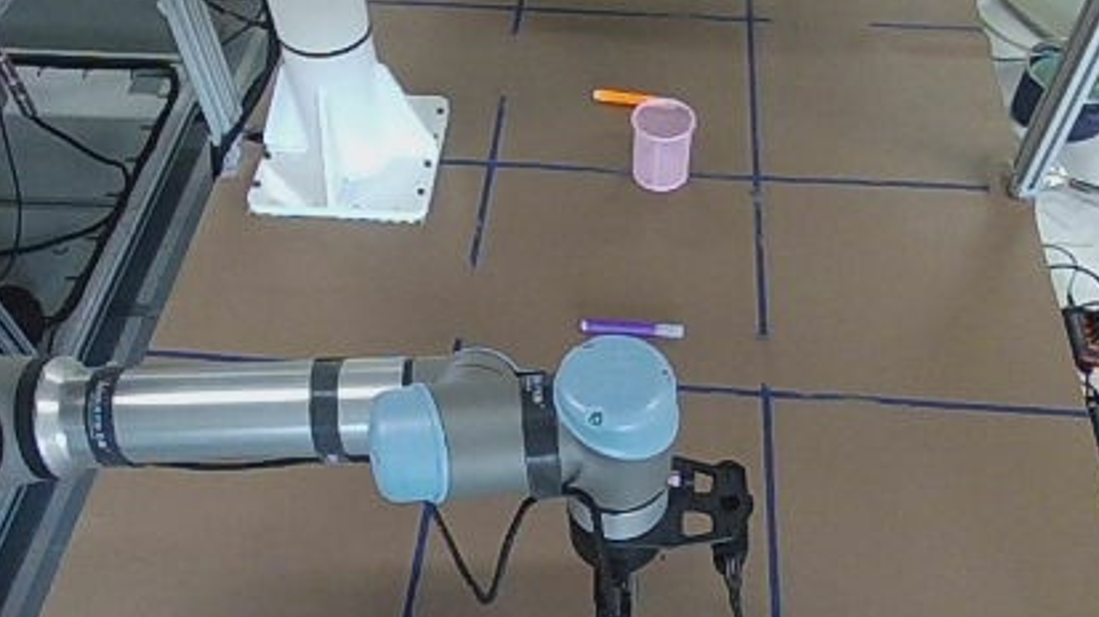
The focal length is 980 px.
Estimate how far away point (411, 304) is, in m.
1.32
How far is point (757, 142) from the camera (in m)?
1.52
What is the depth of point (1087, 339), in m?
1.38
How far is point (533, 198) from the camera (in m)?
1.45
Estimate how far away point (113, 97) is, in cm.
274.3
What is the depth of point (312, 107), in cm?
134.5
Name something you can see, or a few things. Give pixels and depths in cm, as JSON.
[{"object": "orange highlighter pen", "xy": [600, 94], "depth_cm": 157.2}, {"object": "purple highlighter pen", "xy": [663, 328], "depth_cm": 129.4}, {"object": "pink translucent pen holder", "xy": [661, 139], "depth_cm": 139.5}, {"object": "blue saucepan with lid", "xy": [1097, 118], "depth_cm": 161.4}]
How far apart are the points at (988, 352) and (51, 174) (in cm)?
235.8
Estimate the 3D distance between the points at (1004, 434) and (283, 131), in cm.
108.8
